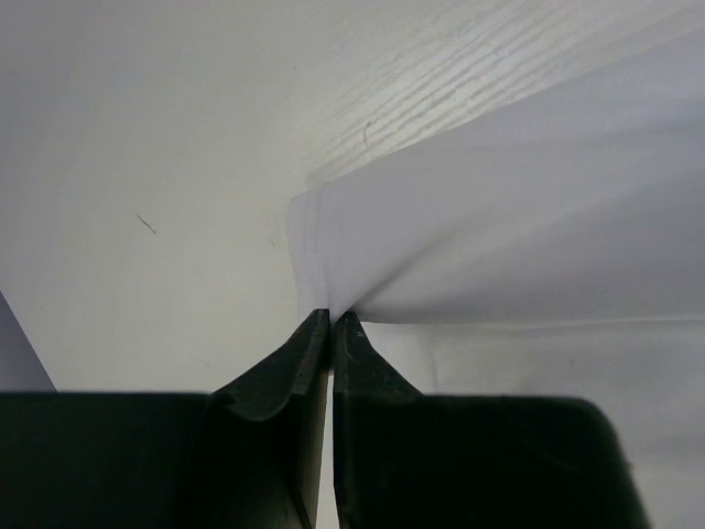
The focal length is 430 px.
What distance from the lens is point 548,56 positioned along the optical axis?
14.2 centimetres

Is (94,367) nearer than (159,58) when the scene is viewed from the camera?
No

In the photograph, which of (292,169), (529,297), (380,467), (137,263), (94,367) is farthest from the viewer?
(94,367)

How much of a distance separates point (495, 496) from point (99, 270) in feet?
1.005

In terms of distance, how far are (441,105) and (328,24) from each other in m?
0.057

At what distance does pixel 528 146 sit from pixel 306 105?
3.64 inches

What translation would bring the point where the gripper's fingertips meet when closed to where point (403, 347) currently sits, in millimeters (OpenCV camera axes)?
(31, 18, 47)

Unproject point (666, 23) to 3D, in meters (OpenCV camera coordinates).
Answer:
(0.095, -0.074, 0.127)

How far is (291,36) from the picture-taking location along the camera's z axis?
7.08 inches

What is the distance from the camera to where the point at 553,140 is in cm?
14.6

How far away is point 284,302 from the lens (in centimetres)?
22.0

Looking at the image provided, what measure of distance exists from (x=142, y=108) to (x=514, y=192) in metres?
0.193

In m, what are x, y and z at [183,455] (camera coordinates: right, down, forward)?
(-0.012, 0.013, 0.031)

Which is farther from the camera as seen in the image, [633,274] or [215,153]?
[215,153]

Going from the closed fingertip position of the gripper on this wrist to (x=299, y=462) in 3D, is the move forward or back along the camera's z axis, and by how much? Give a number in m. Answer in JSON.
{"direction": "back", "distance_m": 0.087}

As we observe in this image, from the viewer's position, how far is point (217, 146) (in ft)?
0.695

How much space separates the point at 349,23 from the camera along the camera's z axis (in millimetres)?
168

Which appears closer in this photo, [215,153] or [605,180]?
[605,180]

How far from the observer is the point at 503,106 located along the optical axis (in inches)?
5.97

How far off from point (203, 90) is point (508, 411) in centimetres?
21.6

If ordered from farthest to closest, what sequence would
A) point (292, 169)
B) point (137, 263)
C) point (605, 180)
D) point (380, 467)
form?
1. point (137, 263)
2. point (292, 169)
3. point (605, 180)
4. point (380, 467)

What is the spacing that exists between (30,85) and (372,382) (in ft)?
0.988

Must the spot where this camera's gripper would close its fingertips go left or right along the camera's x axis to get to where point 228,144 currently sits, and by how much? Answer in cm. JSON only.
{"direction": "left", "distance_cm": 5.2}

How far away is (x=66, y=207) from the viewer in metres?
0.279

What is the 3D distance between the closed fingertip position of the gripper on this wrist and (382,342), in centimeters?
5.8

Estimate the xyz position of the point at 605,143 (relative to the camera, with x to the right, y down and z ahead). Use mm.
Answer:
(84, -42, 139)

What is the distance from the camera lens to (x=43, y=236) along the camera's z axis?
29.9cm
